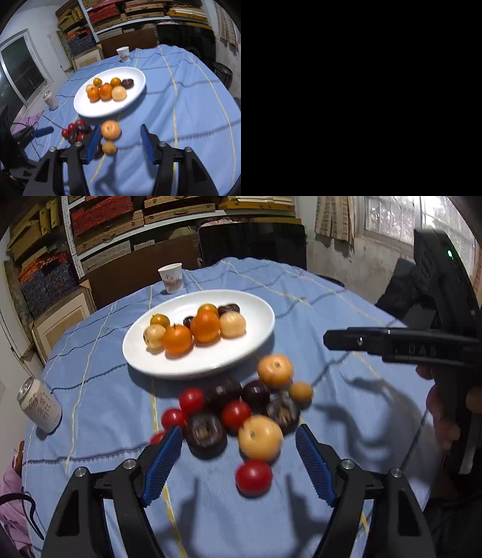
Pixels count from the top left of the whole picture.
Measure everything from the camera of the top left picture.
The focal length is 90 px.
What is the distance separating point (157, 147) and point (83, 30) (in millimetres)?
2150

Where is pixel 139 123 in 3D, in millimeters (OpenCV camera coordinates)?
(42, 48, 206)

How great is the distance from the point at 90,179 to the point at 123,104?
7.29 inches

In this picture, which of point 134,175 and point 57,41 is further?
point 57,41

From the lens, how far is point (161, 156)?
63mm

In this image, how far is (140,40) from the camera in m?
1.073

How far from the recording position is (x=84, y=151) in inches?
2.70

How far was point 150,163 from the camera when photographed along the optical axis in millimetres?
134

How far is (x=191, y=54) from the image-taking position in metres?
0.347

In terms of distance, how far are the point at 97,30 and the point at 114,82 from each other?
1340 mm

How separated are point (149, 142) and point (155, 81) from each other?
0.257m

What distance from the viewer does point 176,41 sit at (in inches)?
34.09

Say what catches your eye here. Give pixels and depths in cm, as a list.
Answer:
- pale orange fruit (111,129): 18.6 cm
- small brown fruit (109,147): 16.3 cm

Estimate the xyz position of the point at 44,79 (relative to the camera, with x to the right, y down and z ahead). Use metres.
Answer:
(-1.233, -0.372, 1.092)

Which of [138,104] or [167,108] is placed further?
[138,104]

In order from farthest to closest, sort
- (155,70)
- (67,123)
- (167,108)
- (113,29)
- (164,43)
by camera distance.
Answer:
(113,29) > (164,43) > (155,70) > (67,123) > (167,108)

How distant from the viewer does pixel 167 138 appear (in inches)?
6.14

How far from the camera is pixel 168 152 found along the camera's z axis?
2.51 inches
